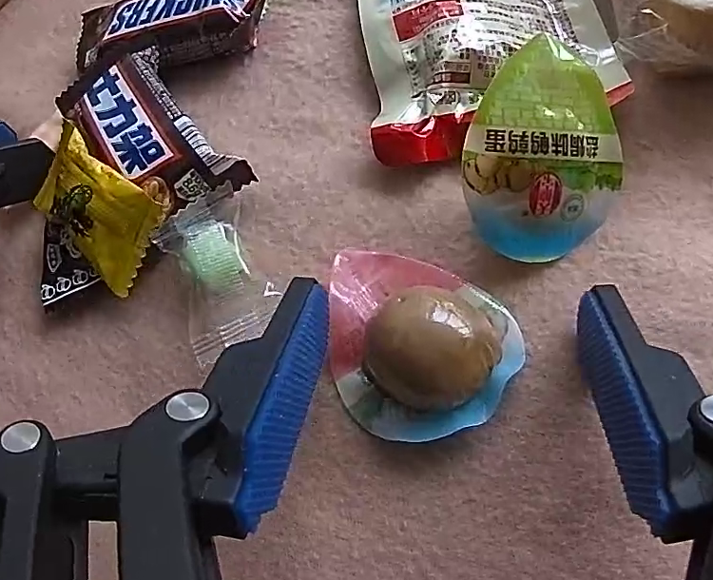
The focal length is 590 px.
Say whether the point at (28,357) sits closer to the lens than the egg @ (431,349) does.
no

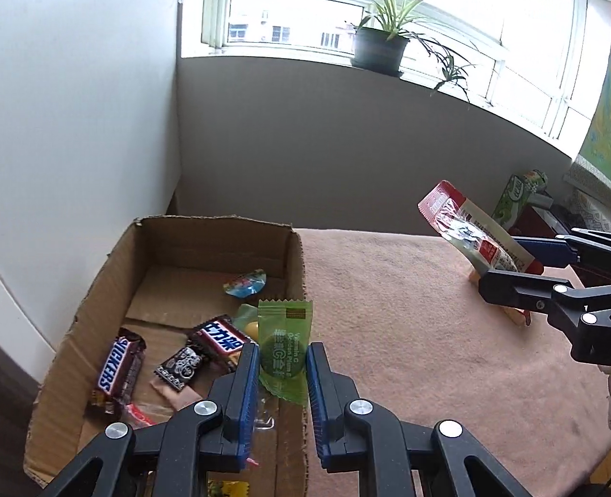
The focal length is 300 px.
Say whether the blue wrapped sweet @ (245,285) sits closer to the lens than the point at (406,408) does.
no

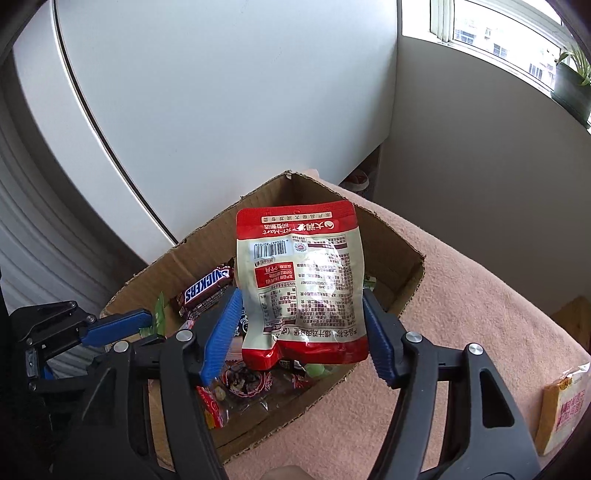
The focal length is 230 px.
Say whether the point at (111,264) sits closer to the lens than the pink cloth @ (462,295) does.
no

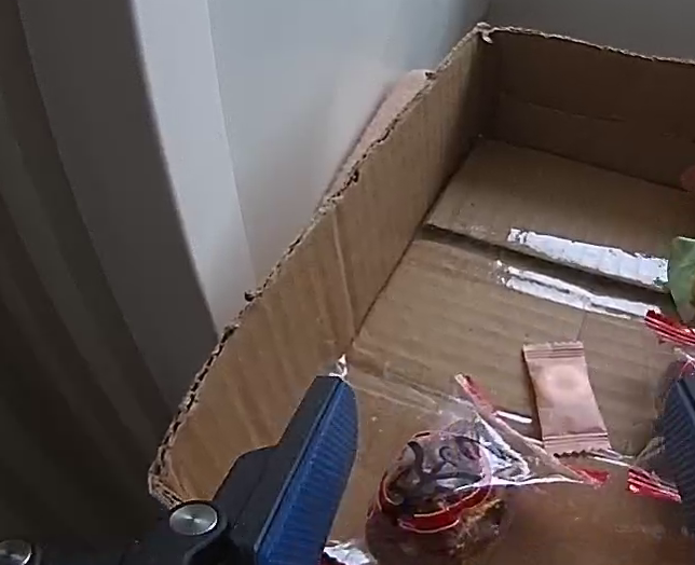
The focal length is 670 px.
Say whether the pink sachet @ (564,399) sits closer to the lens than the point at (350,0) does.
yes

